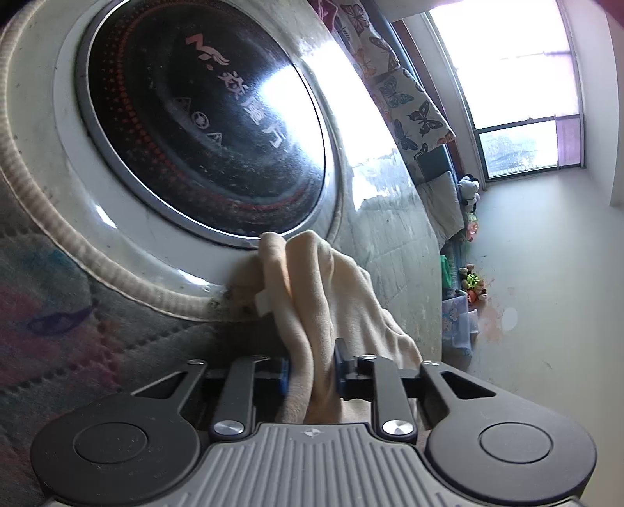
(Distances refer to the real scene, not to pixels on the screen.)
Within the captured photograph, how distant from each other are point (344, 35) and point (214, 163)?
1551 millimetres

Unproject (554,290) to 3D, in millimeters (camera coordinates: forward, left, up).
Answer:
(1739, -1940, -122)

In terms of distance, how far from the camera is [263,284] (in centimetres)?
16.2

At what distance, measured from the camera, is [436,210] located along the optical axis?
6.702ft

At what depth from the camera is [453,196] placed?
197.9 centimetres

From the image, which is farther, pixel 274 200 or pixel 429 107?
pixel 429 107

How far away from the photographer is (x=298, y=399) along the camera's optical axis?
0.363 ft

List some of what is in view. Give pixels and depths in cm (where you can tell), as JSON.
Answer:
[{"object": "black cooktop", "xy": [202, 129], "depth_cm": 14.1}, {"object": "cream garment", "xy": [323, 288]}]

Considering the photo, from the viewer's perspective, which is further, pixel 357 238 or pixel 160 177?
pixel 357 238

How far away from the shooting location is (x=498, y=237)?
2328 millimetres

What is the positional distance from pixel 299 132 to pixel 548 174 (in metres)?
3.395

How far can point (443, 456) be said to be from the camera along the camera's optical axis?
0.162ft

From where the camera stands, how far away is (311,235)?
148 millimetres

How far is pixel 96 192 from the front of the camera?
89mm

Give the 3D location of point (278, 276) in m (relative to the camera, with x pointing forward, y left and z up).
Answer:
(0.138, 0.017, -0.001)

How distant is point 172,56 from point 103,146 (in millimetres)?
82

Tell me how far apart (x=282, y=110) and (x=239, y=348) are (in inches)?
7.31

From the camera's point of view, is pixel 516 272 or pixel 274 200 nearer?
pixel 274 200
